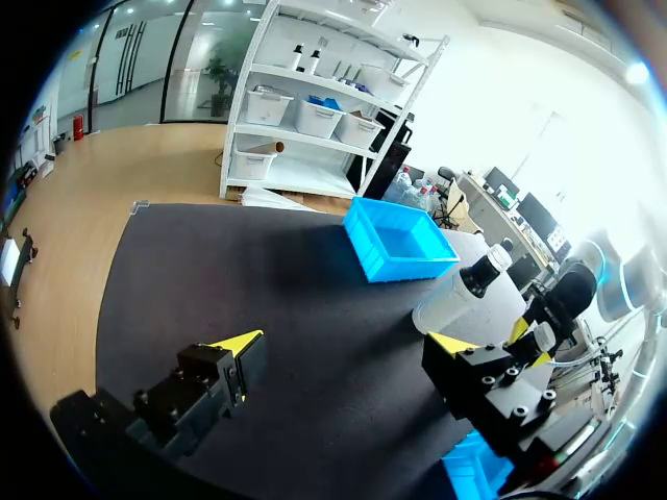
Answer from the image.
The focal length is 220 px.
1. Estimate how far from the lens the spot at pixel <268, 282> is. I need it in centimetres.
Its depth is about 31.2 cm.
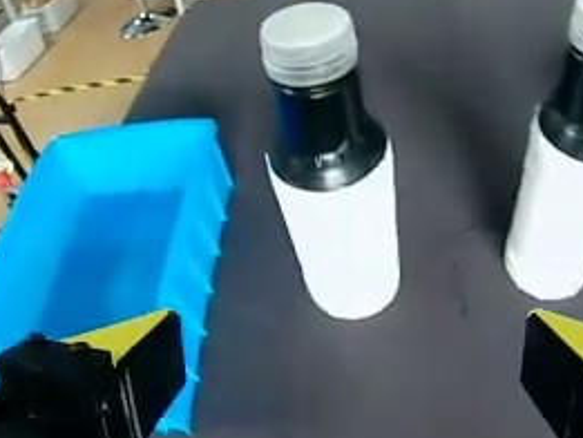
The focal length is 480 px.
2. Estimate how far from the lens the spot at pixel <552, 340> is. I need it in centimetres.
Its depth is about 8.5 cm.
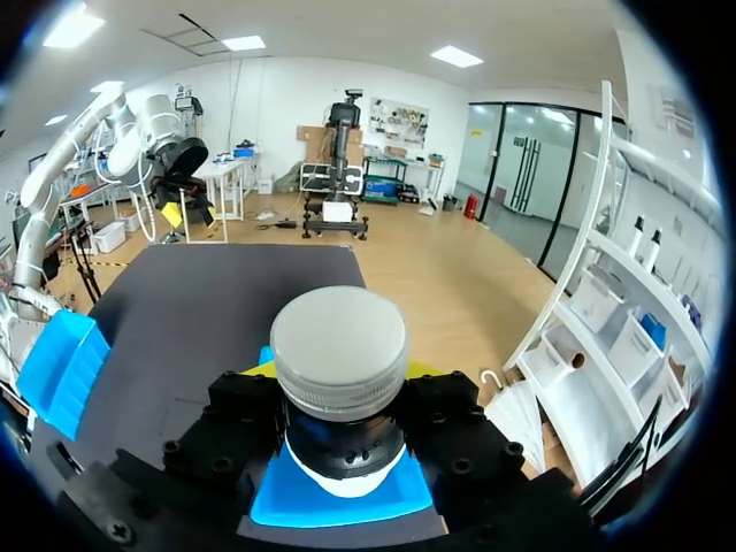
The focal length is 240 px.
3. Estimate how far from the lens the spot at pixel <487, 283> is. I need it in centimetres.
Its depth is about 214.1 cm.
